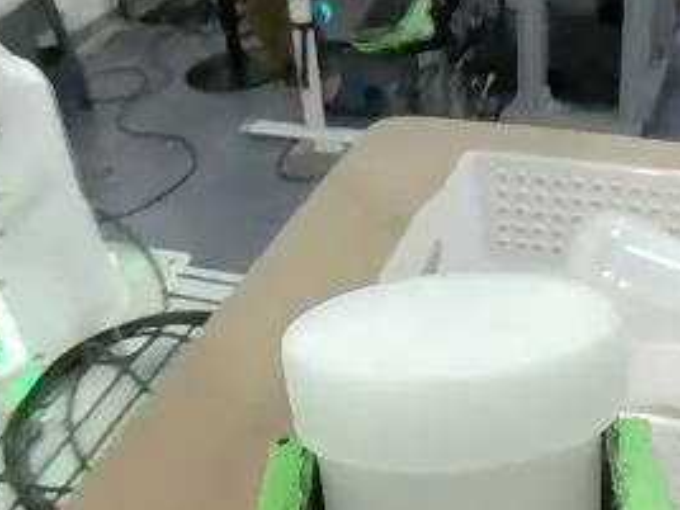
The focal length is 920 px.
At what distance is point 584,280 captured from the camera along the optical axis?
0.43m

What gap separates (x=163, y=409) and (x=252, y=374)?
55mm

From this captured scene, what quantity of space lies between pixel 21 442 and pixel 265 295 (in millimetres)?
257

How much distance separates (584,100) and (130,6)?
86.48 inches

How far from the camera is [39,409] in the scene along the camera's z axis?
2.347 feet

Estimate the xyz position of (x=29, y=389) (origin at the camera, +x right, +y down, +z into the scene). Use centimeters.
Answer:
(-25.6, 10.8, 72.2)

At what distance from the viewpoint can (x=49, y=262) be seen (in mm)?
736

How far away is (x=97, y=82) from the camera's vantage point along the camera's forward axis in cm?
329.5

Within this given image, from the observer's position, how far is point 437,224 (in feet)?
1.66

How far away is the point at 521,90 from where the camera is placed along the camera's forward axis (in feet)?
8.13

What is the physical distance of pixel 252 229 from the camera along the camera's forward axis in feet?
7.60

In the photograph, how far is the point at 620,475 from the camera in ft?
0.40

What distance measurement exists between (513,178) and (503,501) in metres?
0.44

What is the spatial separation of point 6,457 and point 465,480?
24.71 inches

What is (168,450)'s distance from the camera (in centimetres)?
47.9

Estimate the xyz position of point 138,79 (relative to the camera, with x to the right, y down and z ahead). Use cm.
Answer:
(-74.0, -63.2, 326.2)

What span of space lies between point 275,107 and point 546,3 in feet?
3.21

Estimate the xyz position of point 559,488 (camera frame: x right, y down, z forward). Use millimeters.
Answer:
(30, 32, 122)
